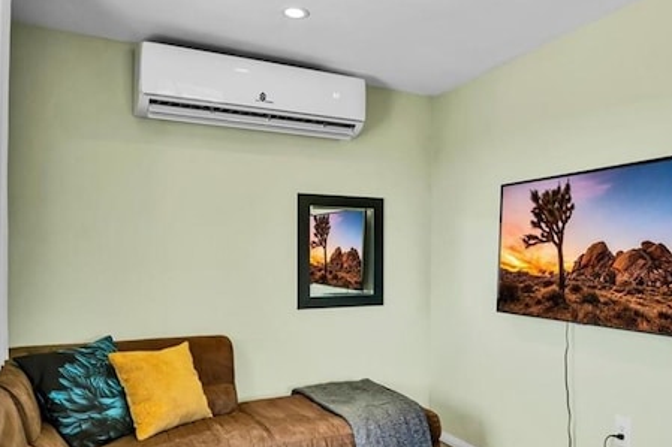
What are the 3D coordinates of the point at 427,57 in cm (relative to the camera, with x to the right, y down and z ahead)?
(56, -102, 326)

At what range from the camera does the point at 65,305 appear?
2897mm

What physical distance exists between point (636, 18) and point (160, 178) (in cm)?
267

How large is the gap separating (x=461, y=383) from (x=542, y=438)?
738 mm

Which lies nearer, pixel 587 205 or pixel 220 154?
pixel 587 205

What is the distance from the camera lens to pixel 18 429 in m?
1.92

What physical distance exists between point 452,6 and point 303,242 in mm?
1702

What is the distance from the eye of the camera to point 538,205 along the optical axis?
2923 mm

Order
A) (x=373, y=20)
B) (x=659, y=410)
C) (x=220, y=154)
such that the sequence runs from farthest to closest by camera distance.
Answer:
(x=220, y=154)
(x=373, y=20)
(x=659, y=410)

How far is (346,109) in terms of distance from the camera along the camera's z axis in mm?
3374

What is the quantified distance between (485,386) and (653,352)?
1.20m

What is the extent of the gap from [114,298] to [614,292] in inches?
105

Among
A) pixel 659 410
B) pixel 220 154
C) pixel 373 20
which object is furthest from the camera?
pixel 220 154

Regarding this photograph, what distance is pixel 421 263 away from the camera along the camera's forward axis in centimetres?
395

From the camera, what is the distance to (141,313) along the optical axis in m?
3.06

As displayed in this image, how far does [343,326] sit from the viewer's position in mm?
3637

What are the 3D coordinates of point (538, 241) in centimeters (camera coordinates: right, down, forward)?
(113, 10, 291)

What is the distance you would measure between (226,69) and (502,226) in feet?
6.19

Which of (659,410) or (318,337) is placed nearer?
(659,410)

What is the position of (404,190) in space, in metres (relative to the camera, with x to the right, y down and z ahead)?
(0.52, -0.24, 3.92)

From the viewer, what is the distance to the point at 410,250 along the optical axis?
12.9ft

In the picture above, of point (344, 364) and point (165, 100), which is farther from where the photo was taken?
point (344, 364)

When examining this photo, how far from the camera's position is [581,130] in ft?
9.24
